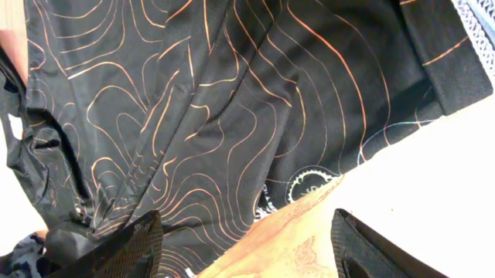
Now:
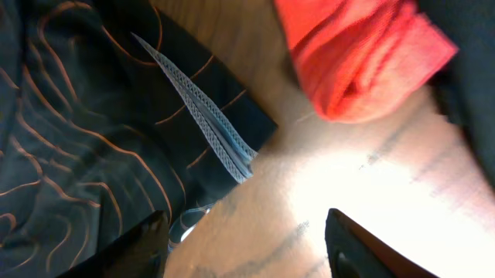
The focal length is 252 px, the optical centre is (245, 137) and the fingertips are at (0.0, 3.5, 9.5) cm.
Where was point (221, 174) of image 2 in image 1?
[468, 77]
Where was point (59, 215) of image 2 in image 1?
[251, 111]
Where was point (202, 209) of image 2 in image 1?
[416, 124]
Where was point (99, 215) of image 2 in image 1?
[288, 116]
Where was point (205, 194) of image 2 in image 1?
[430, 104]
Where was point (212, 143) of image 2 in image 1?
[471, 33]
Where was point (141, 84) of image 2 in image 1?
out of view
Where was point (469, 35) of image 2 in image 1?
out of view
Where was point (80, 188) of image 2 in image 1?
[279, 83]
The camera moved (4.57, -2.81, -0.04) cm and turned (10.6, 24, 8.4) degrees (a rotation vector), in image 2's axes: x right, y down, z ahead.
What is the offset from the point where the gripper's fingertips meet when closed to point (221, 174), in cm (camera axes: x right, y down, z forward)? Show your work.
Match in image 1: (468, 77)
Lens distortion: small
With the camera's turn undone = (468, 77) rotated by (-10.6, -24, -8.4) degrees = (316, 115)
Disparity in x = 316 - 221 = 95 px
Pixels from centre = 316 - 245 = 71 px
Depth = (focal length * move right - pixels from centre * move ahead) / disparity = (252 * 4.57 - 71 * (-0.04)) / 95 = (1151.64 - (-2.84)) / 95 = 1154.48 / 95 = 12.2 cm
Right of the camera = (x - centre x) * depth / focal length = (221 - 245) * 12.2 / 252 = -1.2 cm
Down from the camera = (y - centre y) * depth / focal length = (174 - 137) * 12.2 / 252 = 1.8 cm
Offset = (right, down, depth) - fingertips = (-1.2, 1.8, 12.2) - (0.0, 3.5, 9.5) = (-1.2, -1.7, 2.7) cm
Between the fingers? no
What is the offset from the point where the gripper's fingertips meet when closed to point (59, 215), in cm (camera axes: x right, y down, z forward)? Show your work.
Match in image 1: (251, 111)
Lens distortion: small
With the camera's turn undone = (251, 111) rotated by (-10.6, -24, -8.4) degrees = (139, 166)
Disparity in x = 139 - 59 = 80 px
Pixels from centre = 139 - 245 = -106 px
Depth = (focal length * move right - pixels from centre * move ahead) / disparity = (252 * 4.57 - (-106) * (-0.04)) / 80 = (1151.64 - 4.24) / 80 = 1147.4 / 80 = 14.3 cm
Right of the camera = (x - centre x) * depth / focal length = (59 - 245) * 14.3 / 252 = -10.6 cm
Down from the camera = (y - centre y) * depth / focal length = (215 - 137) * 14.3 / 252 = 4.4 cm
Offset = (right, down, depth) - fingertips = (-10.6, 4.4, 14.3) - (0.0, 3.5, 9.5) = (-10.6, 0.9, 4.8) cm
Between the fingers? no
